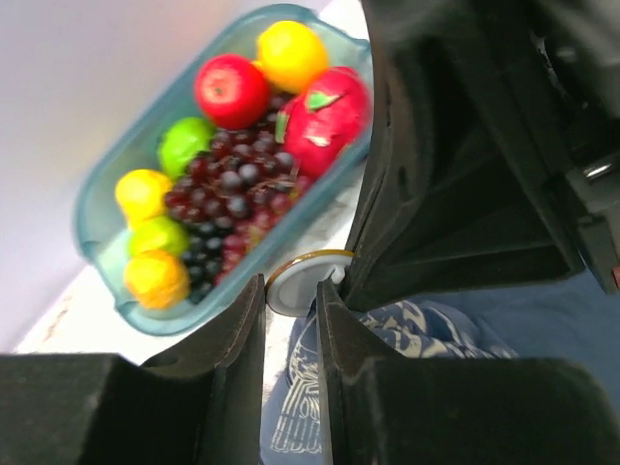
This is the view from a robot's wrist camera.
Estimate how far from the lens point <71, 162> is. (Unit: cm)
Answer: I'd say 43.8 cm.
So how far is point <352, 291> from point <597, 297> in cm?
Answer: Approximately 28.5 cm.
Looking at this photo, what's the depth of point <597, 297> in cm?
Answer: Approximately 31.8 cm.
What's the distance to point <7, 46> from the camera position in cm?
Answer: Its depth is about 34.0 cm.
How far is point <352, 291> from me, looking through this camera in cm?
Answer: About 14.3 cm.
